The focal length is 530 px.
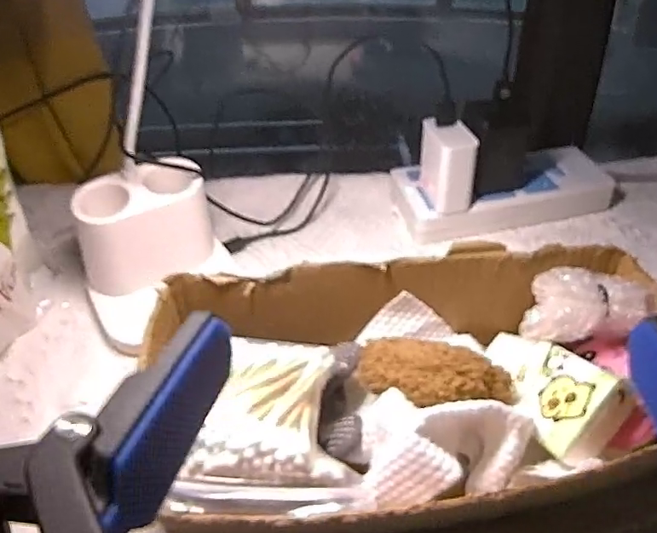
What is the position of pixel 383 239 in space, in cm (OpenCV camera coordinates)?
(4.2, -2.1, 40.0)

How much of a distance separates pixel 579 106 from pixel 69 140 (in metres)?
0.506

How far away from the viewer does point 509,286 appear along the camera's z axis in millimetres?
284

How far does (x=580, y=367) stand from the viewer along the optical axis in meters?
0.228

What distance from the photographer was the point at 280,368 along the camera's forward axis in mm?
225

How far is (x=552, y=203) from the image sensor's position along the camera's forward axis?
0.399 m

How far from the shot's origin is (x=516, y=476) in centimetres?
20.7

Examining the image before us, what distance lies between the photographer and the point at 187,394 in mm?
104

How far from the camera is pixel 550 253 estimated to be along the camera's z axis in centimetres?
27.3

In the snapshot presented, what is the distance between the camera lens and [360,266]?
0.269 metres

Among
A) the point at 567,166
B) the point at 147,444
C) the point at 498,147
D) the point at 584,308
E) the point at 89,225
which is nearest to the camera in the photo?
the point at 147,444

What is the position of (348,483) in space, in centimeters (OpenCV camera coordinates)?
(0.4, 8.2, 18.6)

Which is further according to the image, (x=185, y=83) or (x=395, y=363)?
(x=185, y=83)

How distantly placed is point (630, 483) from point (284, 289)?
0.212 m

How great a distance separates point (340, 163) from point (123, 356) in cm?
29.1

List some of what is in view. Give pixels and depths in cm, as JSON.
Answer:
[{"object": "yellow-green tissue pack", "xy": [570, 395], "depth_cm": 22.0}, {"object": "bubble-wrap ball", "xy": [565, 298], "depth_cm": 25.0}, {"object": "lit desk lamp", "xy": [147, 225], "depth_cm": 31.4}, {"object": "white cloth", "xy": [429, 446], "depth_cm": 18.6}, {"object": "power strip", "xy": [505, 190], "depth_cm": 39.4}, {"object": "shallow cardboard box", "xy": [431, 513], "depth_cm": 18.0}]

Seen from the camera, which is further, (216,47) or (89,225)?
(216,47)

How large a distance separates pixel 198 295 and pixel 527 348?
0.176 m
